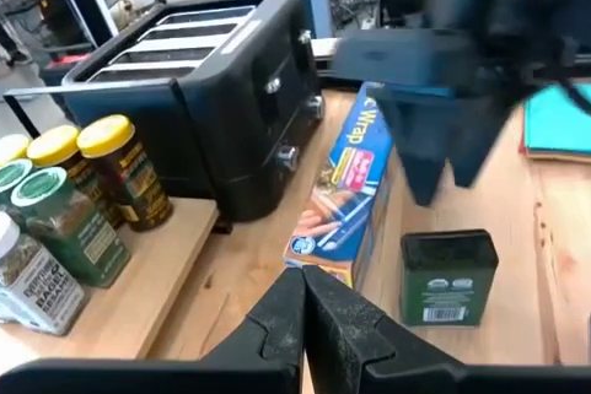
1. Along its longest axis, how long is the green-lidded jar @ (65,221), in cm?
11.4 cm
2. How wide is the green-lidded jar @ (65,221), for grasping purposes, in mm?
47 mm
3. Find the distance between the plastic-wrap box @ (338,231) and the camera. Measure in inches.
12.9 in
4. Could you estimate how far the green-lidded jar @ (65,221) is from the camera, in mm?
309 mm
